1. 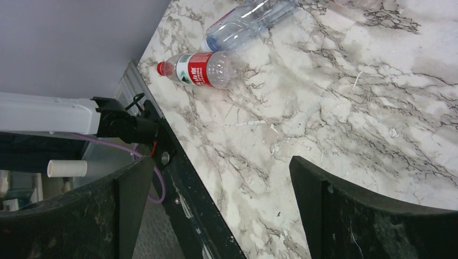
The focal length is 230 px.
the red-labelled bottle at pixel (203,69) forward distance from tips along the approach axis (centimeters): 25.8
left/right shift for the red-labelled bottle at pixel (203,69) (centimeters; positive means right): -3.7
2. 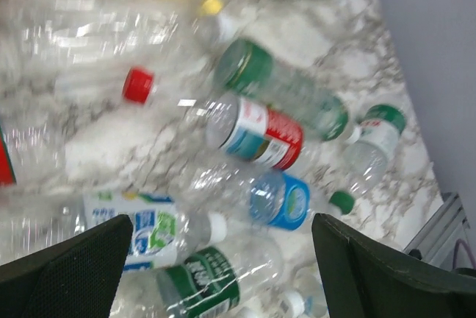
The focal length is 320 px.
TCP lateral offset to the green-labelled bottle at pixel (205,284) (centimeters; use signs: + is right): -2.0
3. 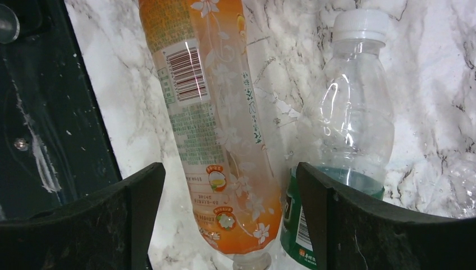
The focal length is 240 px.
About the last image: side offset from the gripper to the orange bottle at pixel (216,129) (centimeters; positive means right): -0.7
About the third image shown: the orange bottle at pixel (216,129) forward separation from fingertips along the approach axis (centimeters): 1.2
